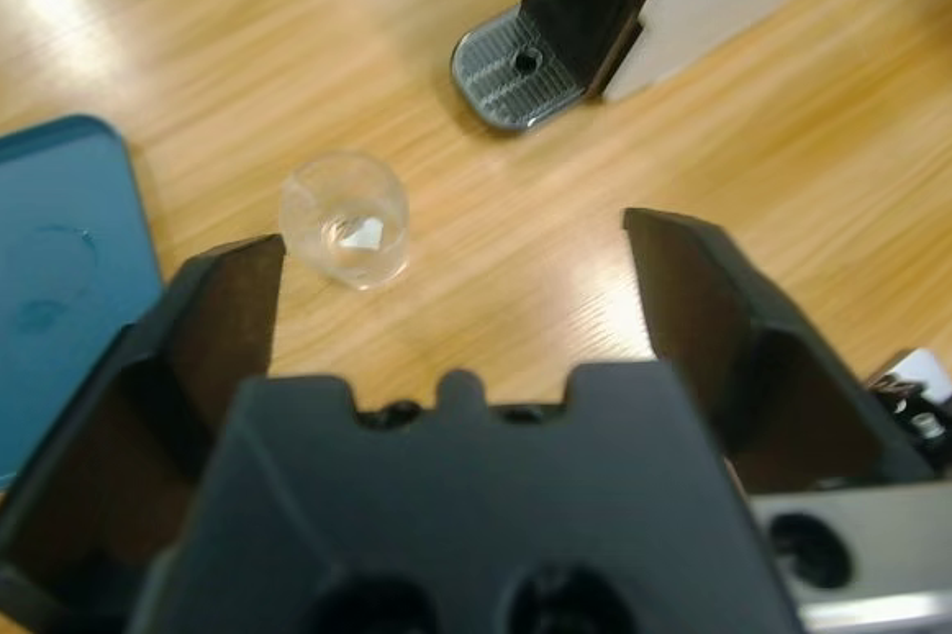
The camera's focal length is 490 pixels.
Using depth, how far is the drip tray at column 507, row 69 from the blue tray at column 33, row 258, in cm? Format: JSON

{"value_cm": 36.0}

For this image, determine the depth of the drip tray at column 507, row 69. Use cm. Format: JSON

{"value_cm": 35.0}

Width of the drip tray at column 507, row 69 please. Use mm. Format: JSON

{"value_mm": 73}

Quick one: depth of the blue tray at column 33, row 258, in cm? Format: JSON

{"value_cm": 33.9}

